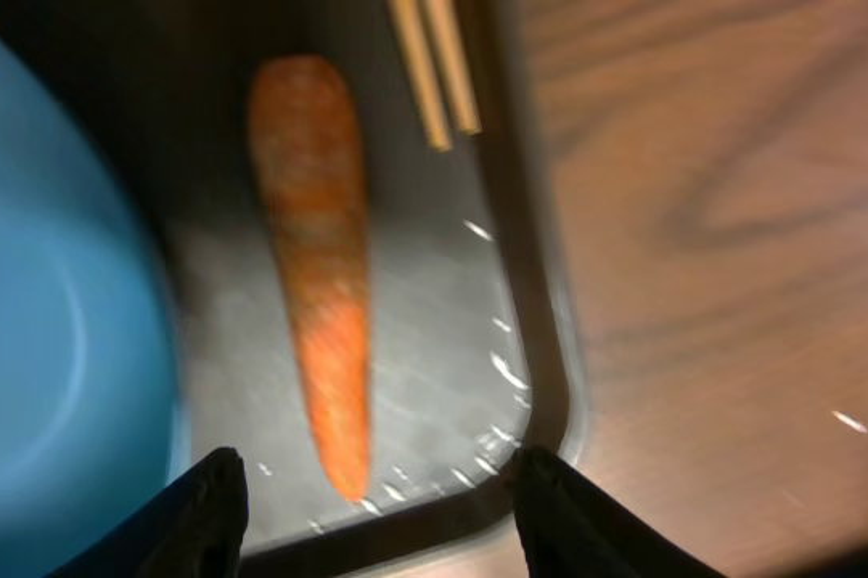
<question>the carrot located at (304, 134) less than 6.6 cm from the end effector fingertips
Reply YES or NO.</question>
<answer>NO</answer>
